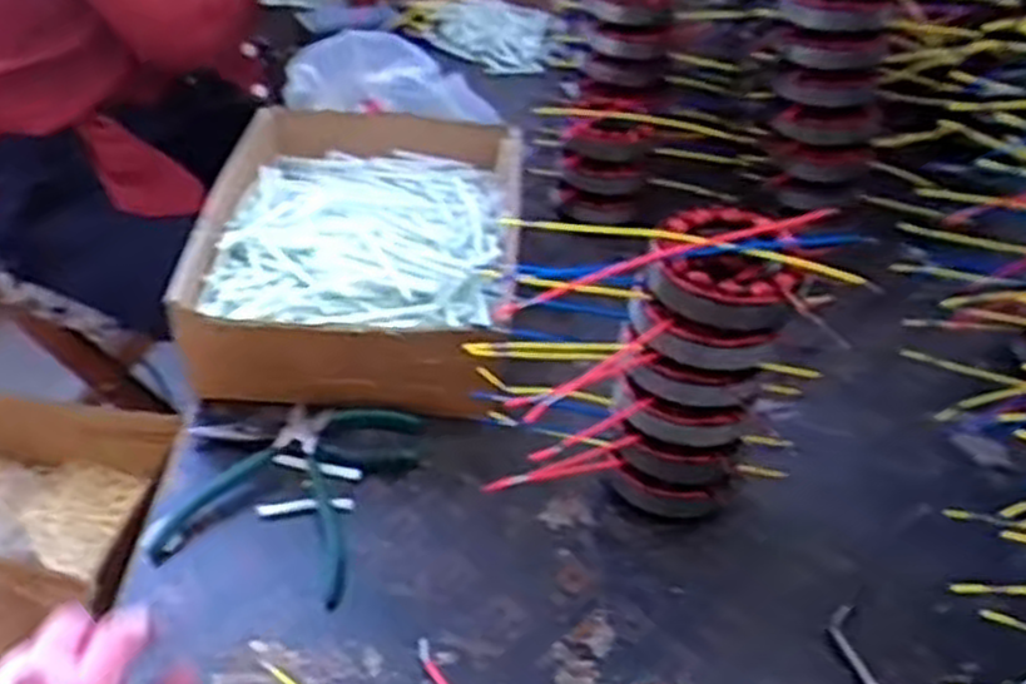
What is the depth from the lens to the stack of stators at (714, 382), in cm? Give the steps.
Opposite edges: (742, 209), (639, 510)
Real span parallel to the image plane ≈ 19.5 cm
Span in pixels = √((742 - 639)² + (510 - 209)²) = 318 px
Focal length ≈ 990 px
Depth = focal length · real span / span in pixels = 990 · 19.5 / 318 = 60.7 cm
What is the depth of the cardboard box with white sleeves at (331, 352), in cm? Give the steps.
Opposite edges: (199, 215), (519, 212)
Real span parallel to the image plane ≈ 26.4 cm
Span in pixels = √((519 - 199)² + (215 - 212)²) = 320 px
Depth = focal length · real span / span in pixels = 990 · 26.4 / 320 = 81.7 cm
